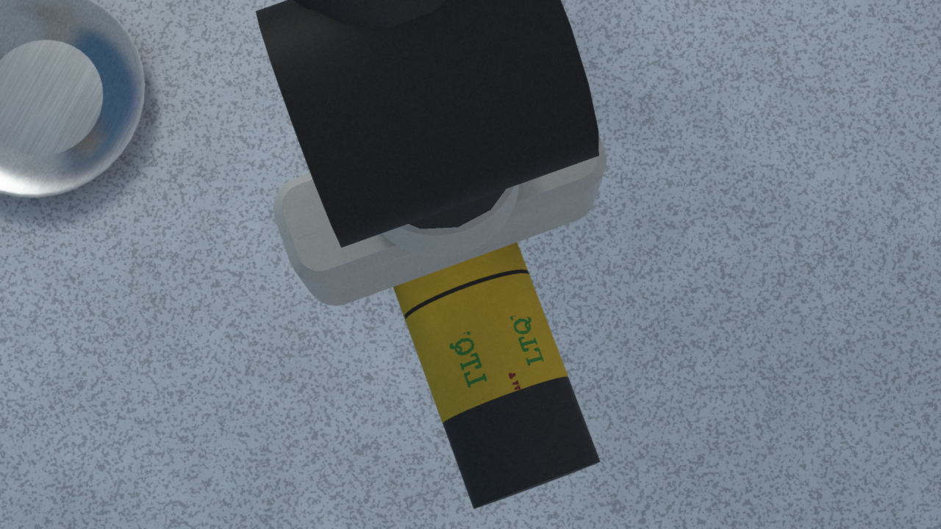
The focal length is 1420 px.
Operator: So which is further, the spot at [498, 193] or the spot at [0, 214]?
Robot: the spot at [0, 214]
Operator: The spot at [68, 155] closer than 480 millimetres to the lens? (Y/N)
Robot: N.
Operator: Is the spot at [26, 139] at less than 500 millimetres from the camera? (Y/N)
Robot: N.
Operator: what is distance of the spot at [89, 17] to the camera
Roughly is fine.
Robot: I'd say 1013 millimetres.
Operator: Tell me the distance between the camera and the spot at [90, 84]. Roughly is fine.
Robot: Estimated at 1017 millimetres.
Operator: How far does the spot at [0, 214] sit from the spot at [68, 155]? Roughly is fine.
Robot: It comes to 64 millimetres.
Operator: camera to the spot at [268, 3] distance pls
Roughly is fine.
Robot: Roughly 1030 millimetres.
